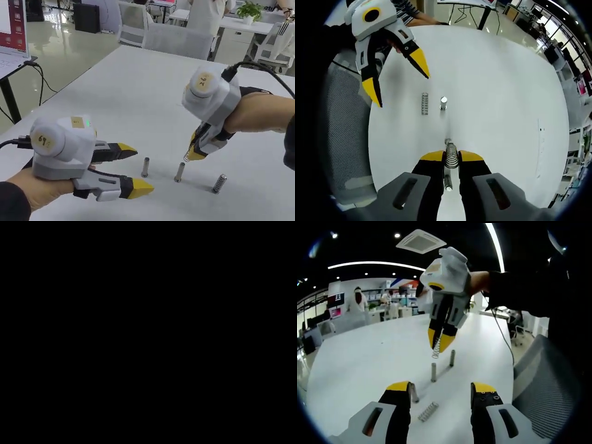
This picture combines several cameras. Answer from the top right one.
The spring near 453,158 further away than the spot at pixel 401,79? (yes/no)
No
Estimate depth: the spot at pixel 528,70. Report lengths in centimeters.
31.3 centimeters from the camera.
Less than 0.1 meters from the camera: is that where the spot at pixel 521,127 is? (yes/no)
No
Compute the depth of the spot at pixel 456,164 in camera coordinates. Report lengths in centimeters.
The depth is 9.7 centimeters.
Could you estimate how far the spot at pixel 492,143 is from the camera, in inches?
Looks like 8.6 inches.
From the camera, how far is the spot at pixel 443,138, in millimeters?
It's 214 millimeters away.
